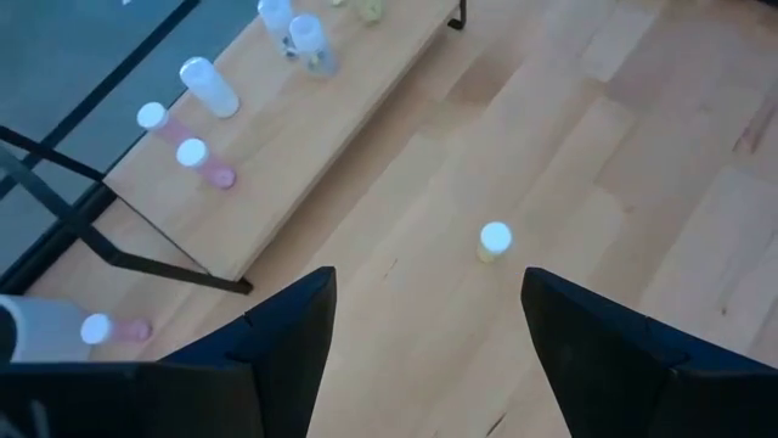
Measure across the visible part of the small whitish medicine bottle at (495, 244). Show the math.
Physical span ≈ 2.6 cm
Endpoints: (481, 231), (503, 252)
Span in the image = √((503 − 481)² + (252 − 231)²) = 30 px
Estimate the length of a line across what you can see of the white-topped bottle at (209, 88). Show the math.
Physical span ≈ 3.2 cm
Endpoints: (198, 97), (223, 77)
Span in the image = √((223 − 198)² + (97 − 77)²) = 32 px
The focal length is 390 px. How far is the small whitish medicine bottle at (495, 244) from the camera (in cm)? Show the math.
Depth = focal length × physical span ÷ span in the image = 390 × 2.6 ÷ 30 = 33.8 cm
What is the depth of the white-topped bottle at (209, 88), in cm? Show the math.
Depth = focal length × physical span ÷ span in the image = 390 × 3.2 ÷ 32 = 39.0 cm
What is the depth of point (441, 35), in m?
0.486
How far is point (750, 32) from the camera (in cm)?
44.3
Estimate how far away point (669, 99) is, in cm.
42.9
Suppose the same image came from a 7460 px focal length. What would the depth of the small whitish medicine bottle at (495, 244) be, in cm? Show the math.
Depth = focal length × physical span ÷ span in the image = 7460 × 2.6 ÷ 30 = 646.5 cm
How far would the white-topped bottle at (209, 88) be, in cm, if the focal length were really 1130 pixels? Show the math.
Depth = focal length × physical span ÷ span in the image = 1130 × 3.2 ÷ 32 = 113.0 cm
